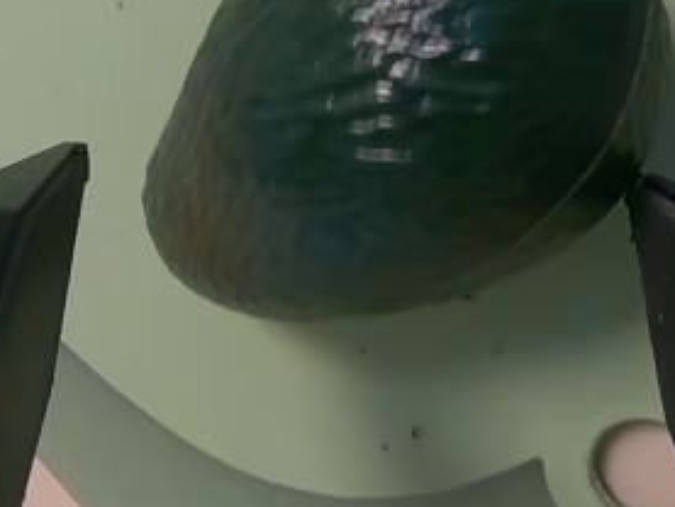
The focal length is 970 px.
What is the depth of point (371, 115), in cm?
12.3
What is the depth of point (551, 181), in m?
0.122
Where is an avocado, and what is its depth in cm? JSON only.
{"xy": [410, 76], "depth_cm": 12.0}
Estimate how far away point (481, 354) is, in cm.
18.1
